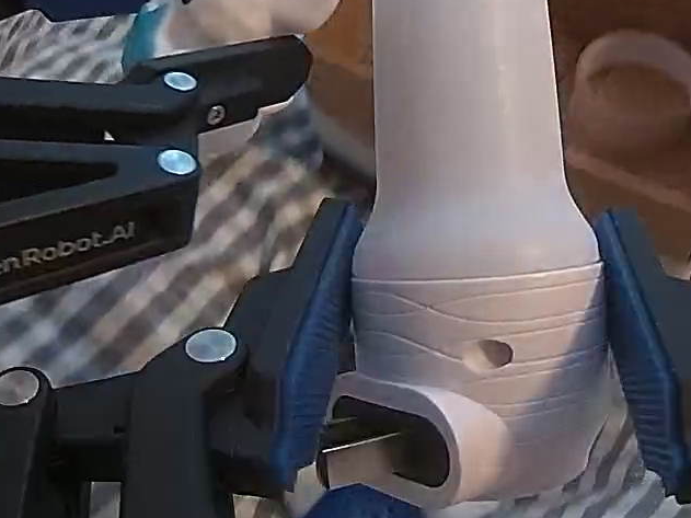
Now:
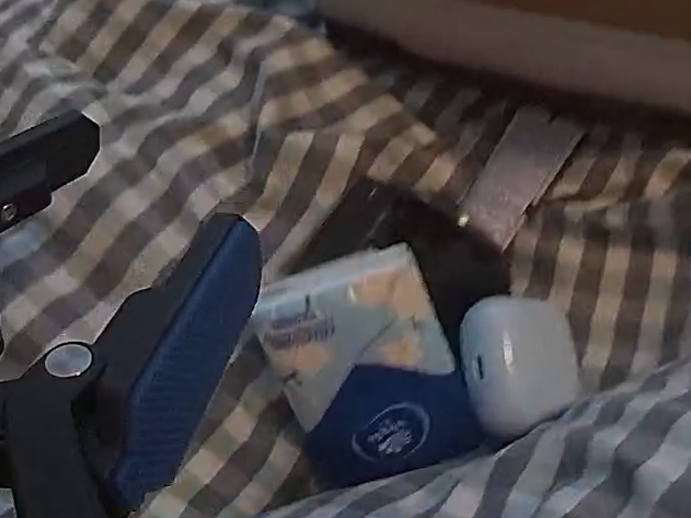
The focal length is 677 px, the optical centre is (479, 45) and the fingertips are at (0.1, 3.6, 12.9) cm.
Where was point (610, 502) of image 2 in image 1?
out of view
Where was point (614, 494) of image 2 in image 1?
out of view
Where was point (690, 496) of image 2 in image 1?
out of view
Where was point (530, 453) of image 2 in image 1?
out of view
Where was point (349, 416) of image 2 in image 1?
[329, 511]
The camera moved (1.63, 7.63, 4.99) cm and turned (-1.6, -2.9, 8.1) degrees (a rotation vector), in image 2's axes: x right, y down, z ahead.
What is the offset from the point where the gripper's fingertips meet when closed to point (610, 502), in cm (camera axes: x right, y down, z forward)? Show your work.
Same point in image 1: out of view, so can't triangulate
Depth ~ 12.6 cm
Right of the camera ~ 3.0 cm
Down from the camera ~ 10.4 cm
From the fingertips = (right, down, depth) - fingertips = (3.0, 10.4, 12.6) - (0.1, 3.6, 12.9) = (2.9, 6.8, -0.3) cm
Would closing now pinch that exact spot? no
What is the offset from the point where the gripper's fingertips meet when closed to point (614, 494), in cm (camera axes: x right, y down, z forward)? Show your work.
Same point in image 1: out of view, so can't triangulate
Depth ~ 12.8 cm
Right of the camera ~ 3.1 cm
Down from the camera ~ 10.3 cm
From the fingertips = (right, down, depth) - fingertips = (3.1, 10.3, 12.8) - (0.1, 3.6, 12.9) = (3.0, 6.7, -0.1) cm
Would closing now pinch that exact spot? no
